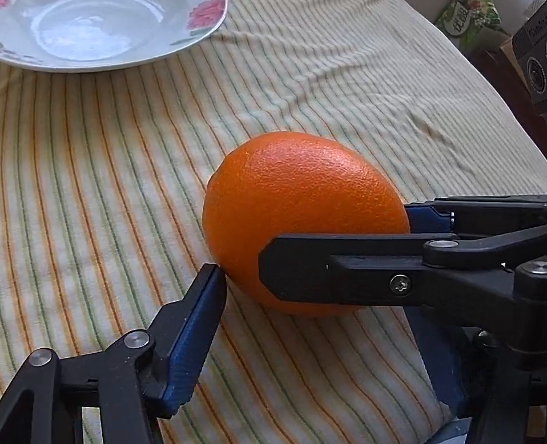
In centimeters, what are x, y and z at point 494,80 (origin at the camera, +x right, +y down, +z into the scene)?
(51.9, -32.6, 66.0)

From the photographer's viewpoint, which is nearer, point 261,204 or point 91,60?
point 261,204

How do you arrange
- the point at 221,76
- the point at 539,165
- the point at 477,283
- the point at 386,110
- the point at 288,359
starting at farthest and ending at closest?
the point at 539,165, the point at 386,110, the point at 221,76, the point at 288,359, the point at 477,283

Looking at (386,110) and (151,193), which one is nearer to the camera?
(151,193)

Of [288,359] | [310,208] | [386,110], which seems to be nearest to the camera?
[310,208]

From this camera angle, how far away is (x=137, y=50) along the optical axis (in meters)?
0.179

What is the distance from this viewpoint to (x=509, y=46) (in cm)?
59.9

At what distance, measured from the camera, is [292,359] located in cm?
13.1

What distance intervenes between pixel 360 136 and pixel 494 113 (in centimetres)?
21.1

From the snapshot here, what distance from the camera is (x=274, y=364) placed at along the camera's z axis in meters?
0.128

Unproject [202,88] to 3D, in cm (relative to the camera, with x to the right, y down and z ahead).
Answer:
(-4.3, -7.8, 19.5)

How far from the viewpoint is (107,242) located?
0.429 feet

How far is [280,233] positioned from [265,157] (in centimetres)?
2.4

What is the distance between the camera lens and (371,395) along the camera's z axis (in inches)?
5.08

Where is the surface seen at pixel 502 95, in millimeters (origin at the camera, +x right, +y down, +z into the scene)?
(537, -288, 659)

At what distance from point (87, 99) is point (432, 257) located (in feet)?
0.592

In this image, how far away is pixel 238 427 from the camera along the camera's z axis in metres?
0.112

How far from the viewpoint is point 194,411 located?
0.110m

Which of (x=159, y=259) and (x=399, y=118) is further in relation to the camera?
(x=399, y=118)

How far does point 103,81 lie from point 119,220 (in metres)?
0.091

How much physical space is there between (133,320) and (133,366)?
50 mm

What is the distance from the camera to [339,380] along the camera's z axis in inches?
5.19

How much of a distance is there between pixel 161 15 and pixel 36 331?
208mm
